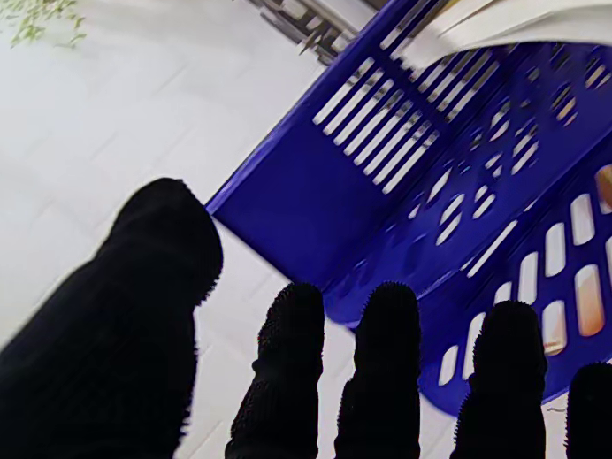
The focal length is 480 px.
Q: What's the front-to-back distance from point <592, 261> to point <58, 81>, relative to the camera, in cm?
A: 38.9 centimetres
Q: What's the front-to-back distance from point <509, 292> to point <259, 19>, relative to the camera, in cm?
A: 33.4 centimetres
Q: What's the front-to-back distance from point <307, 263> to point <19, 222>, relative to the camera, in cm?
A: 31.5 centimetres
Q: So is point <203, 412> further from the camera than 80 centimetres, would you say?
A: nope
